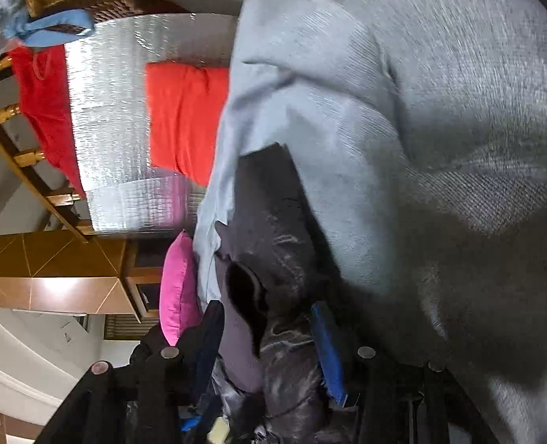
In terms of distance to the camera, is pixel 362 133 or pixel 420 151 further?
pixel 362 133

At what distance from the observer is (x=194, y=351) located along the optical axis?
0.08 meters

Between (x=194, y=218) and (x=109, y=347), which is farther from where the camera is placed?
(x=109, y=347)

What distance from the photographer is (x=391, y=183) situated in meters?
0.10

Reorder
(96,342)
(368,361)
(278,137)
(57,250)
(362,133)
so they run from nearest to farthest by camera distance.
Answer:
(368,361)
(362,133)
(278,137)
(57,250)
(96,342)

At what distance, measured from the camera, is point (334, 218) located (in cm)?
14.3

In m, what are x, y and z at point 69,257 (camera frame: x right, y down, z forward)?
(-1.077, 0.165, 0.940)

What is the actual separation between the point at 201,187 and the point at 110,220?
470 millimetres

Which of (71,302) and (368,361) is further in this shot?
(71,302)

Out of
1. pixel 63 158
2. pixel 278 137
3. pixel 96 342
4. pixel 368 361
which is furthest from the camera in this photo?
pixel 96 342

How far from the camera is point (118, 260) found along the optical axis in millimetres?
1021

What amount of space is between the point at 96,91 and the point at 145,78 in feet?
0.61

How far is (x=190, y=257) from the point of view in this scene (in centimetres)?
69.2

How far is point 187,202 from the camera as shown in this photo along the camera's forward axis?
107.4 cm

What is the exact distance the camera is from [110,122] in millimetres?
697

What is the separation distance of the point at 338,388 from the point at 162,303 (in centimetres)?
77.6

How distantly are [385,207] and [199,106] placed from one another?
2.148ft

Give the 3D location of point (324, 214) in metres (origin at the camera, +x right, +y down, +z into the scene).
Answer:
(0.032, -0.005, 0.152)

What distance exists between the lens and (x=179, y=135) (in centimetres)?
70.7

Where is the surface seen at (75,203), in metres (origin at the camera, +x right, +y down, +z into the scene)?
(-1.068, -0.126, 0.997)

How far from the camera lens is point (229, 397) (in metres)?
0.14

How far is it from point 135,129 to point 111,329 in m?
4.86

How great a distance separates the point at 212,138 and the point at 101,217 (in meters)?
0.70
